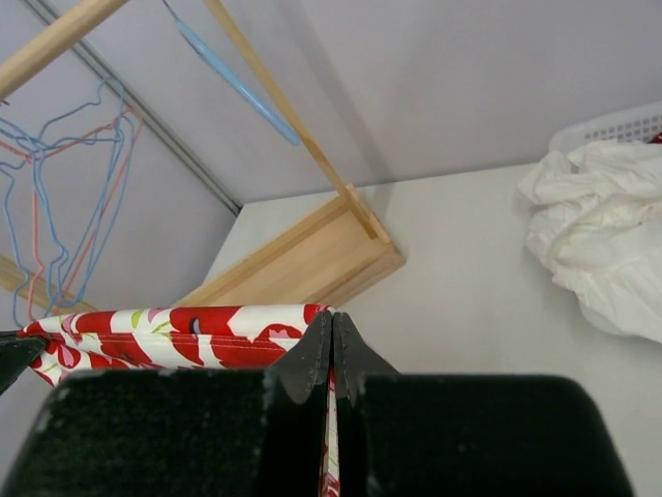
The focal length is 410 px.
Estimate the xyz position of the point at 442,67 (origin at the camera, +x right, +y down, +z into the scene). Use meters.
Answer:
(0.180, -0.309, 0.640)

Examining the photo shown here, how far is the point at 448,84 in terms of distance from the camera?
0.661m

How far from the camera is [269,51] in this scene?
2.333ft

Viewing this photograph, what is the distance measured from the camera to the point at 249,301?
0.886 m

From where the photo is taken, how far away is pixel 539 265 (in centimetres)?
61.8

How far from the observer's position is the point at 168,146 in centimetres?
101.2

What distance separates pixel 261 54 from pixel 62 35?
333 millimetres

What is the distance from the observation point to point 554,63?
58.1 centimetres

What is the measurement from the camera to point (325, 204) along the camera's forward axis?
34.79 inches

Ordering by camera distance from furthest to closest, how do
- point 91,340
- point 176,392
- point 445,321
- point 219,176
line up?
point 219,176 → point 445,321 → point 91,340 → point 176,392

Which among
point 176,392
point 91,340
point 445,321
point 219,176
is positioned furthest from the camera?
point 219,176

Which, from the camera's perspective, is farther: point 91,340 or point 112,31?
point 112,31

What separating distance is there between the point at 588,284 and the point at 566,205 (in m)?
0.118

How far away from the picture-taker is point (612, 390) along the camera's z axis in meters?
0.481

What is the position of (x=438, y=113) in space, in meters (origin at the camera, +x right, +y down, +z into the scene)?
(0.193, -0.263, 0.716)

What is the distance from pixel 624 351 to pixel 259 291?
65.7 centimetres

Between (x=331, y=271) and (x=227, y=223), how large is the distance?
1.617ft

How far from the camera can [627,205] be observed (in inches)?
17.97

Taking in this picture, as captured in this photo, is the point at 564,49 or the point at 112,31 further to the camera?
the point at 112,31

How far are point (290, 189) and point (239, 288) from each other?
0.957 feet

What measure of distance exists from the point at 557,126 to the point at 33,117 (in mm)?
956

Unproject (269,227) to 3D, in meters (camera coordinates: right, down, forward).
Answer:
(-0.155, -0.082, 1.024)

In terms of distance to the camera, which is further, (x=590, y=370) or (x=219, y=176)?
(x=219, y=176)
